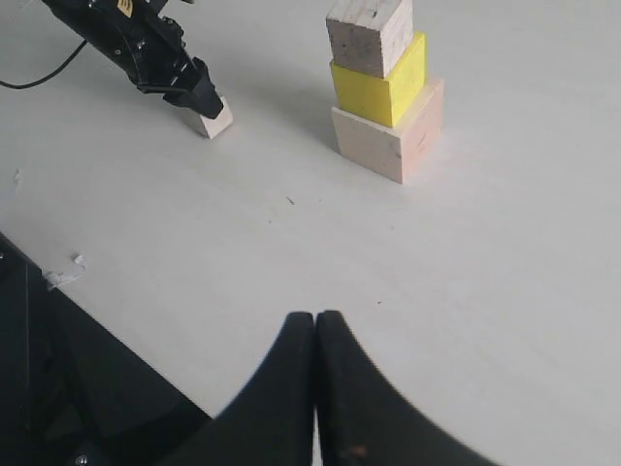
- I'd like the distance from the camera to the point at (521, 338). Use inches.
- 15.9 in
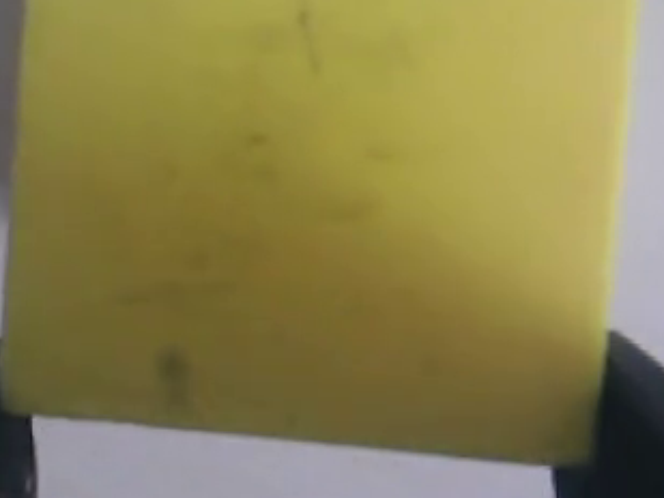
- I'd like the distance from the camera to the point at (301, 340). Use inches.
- 3.8 in
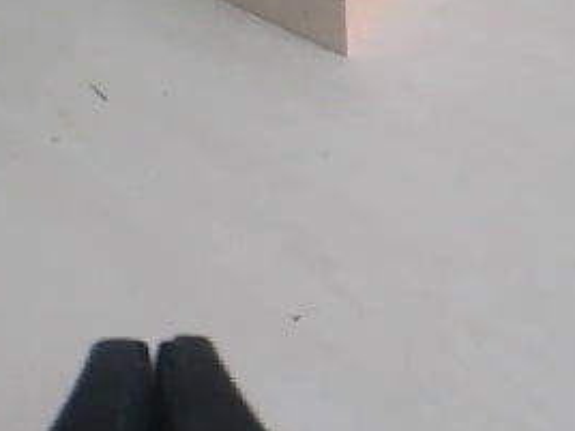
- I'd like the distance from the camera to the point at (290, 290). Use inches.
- 18.1 in
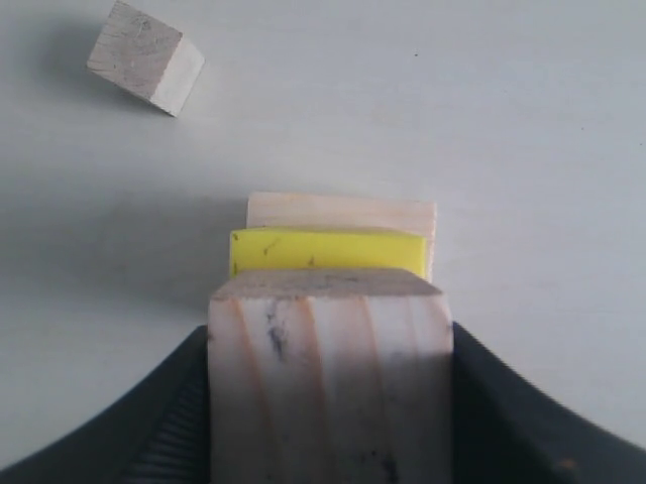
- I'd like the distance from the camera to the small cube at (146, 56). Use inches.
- 9.7 in
